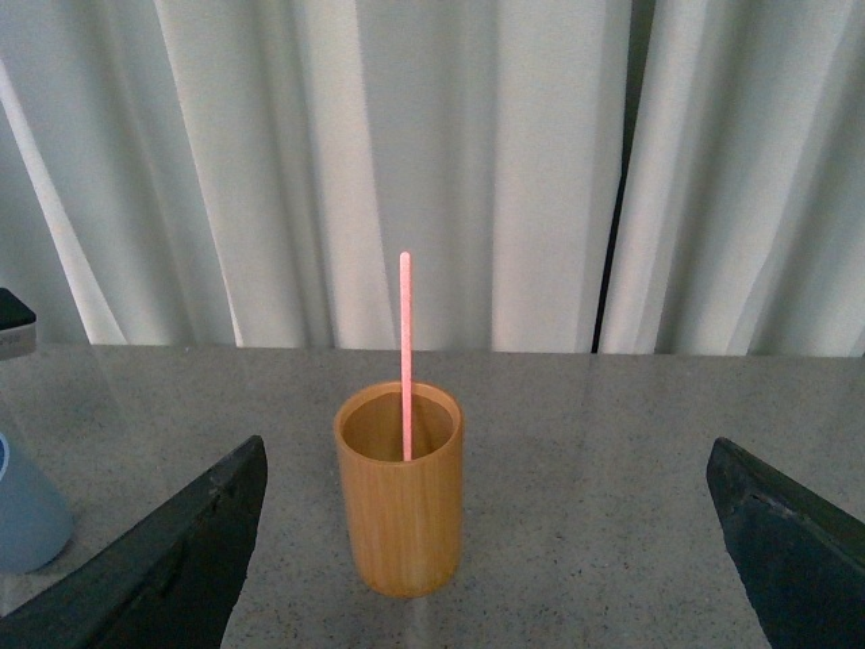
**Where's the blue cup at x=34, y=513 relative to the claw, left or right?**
left

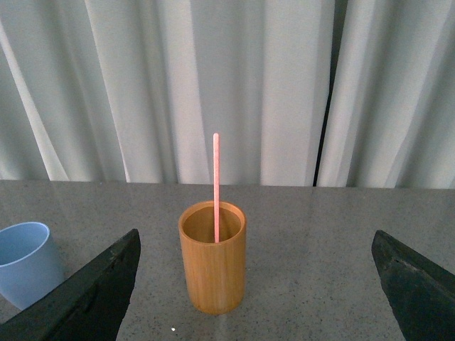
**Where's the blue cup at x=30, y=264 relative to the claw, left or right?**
left

